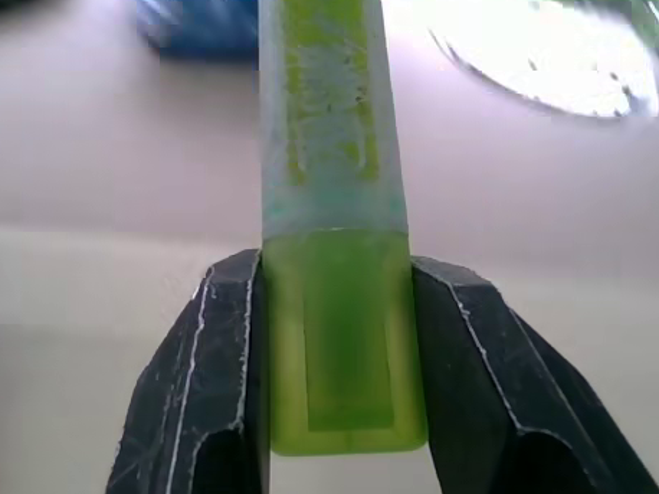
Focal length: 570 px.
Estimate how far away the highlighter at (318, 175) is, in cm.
9.5
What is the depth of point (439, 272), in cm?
8.5
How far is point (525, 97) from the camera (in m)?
0.390
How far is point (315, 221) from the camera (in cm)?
9.1
